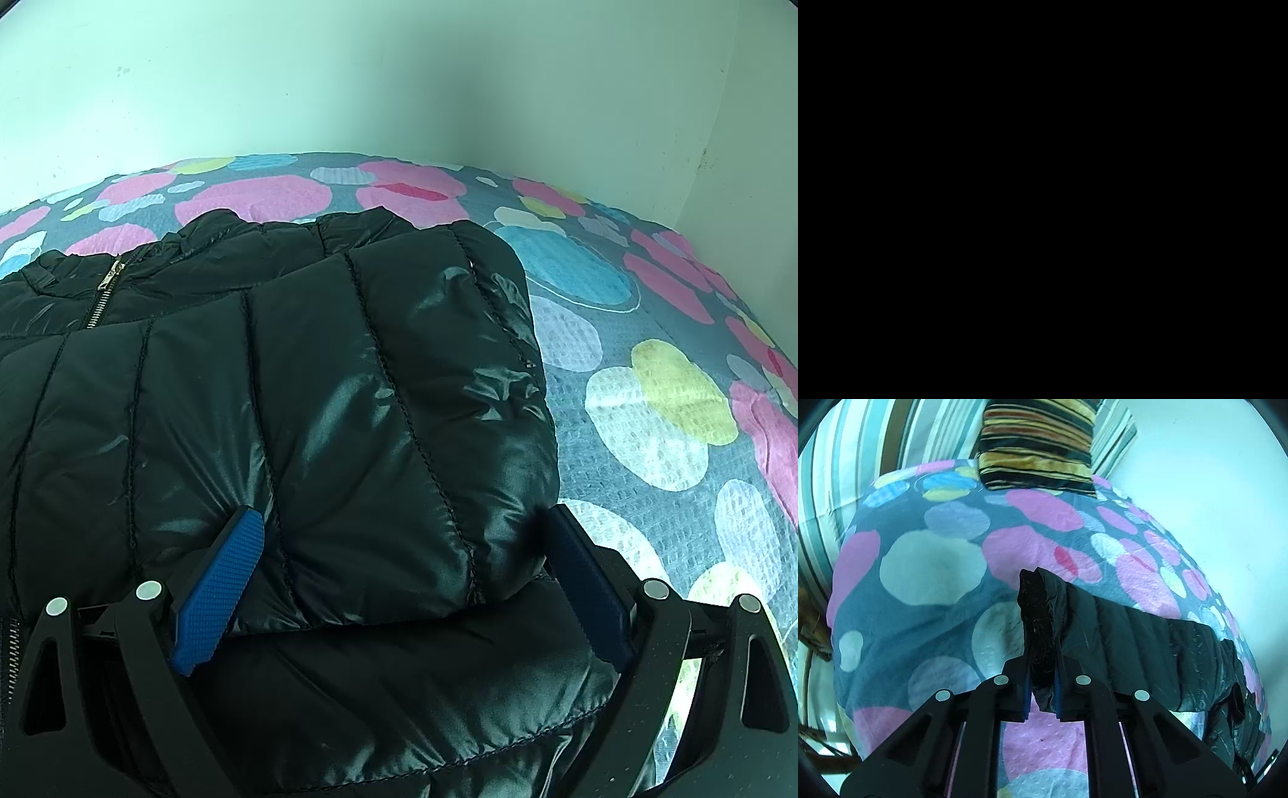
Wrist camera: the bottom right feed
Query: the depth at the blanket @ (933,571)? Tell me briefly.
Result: Maybe 15.1 cm.
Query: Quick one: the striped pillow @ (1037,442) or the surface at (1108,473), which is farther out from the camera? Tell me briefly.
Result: Probably the surface at (1108,473).
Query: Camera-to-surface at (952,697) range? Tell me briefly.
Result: About 6.2 cm from the camera.
